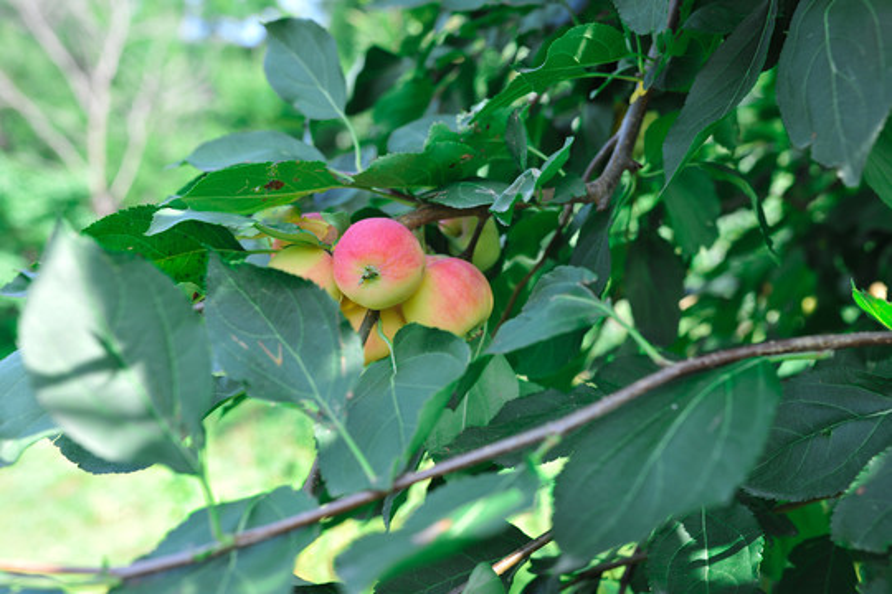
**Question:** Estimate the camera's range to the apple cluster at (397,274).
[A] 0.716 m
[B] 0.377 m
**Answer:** B

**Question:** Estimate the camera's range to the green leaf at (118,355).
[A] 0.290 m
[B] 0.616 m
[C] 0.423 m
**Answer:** A

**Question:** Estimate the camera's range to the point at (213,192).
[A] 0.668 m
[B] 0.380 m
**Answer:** B

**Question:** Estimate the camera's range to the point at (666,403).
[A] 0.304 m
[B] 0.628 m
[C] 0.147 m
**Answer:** A

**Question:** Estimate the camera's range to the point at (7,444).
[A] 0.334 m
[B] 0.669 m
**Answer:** A

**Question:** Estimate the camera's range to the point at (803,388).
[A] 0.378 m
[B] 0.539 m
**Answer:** A

